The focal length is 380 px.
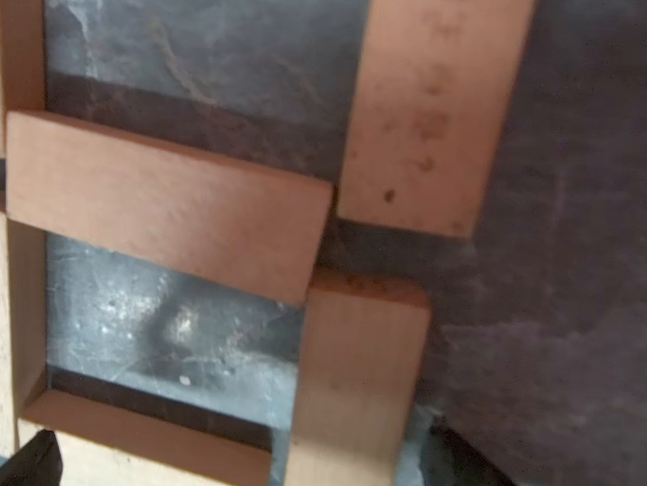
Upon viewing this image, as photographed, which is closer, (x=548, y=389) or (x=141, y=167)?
(x=141, y=167)

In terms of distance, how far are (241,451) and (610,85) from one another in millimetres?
117

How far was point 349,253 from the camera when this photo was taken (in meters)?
0.096

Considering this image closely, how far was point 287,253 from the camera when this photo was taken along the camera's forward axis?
0.081m

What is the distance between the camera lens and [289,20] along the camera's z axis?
8.2cm

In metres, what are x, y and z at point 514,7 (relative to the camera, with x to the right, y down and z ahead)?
(0.029, -0.035, 0.069)

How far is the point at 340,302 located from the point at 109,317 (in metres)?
0.069

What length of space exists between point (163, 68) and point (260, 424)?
94 millimetres

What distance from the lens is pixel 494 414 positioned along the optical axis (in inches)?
4.13

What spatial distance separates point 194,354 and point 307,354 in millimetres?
38

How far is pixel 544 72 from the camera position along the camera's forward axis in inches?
3.33

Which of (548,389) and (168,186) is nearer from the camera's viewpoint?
(168,186)

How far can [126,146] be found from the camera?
7.4cm

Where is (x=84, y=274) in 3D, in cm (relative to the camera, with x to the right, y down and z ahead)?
(-7.0, 0.9, 9.8)

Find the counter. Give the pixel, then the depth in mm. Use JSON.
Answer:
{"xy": [639, 205], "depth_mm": 91}

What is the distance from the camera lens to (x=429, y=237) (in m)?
0.094

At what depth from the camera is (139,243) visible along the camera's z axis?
8.0 centimetres
